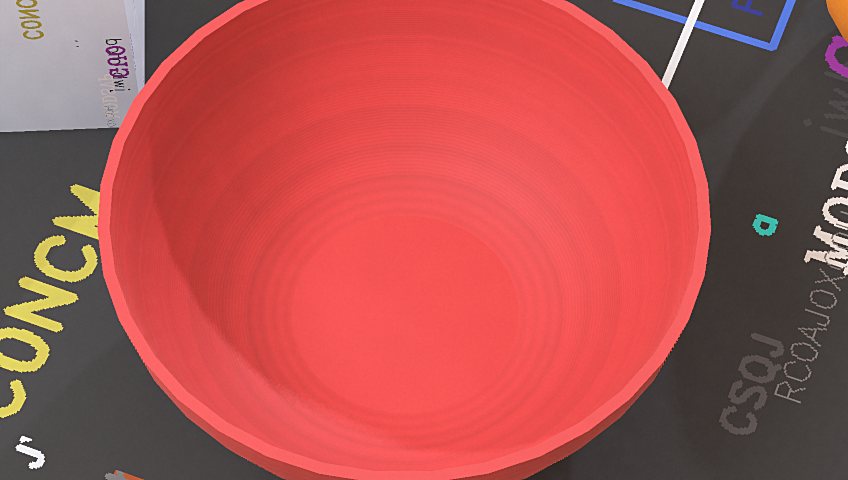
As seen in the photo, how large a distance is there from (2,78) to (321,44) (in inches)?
3.45

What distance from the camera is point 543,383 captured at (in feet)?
2.28

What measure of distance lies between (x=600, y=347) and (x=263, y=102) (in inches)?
4.45

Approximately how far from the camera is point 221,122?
2.328 ft

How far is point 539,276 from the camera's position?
714 mm

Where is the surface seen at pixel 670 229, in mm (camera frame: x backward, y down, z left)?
(-685, -3, -64)

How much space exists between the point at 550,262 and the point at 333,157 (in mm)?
66

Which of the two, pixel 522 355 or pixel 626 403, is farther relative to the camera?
pixel 522 355

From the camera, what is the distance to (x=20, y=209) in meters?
0.73

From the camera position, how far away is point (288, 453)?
629 mm

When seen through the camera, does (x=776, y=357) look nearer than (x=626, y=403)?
No

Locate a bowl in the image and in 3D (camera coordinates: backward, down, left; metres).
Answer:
[404,234], at (-0.723, -0.002, 0.005)

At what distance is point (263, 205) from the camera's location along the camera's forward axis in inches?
28.32

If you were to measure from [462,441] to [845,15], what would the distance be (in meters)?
0.16

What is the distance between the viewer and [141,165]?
2.253ft

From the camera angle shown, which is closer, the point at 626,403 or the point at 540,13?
the point at 626,403

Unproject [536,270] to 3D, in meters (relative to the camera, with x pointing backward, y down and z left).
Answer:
(-0.715, 0.008, -0.030)

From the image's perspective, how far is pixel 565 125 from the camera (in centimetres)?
71.5
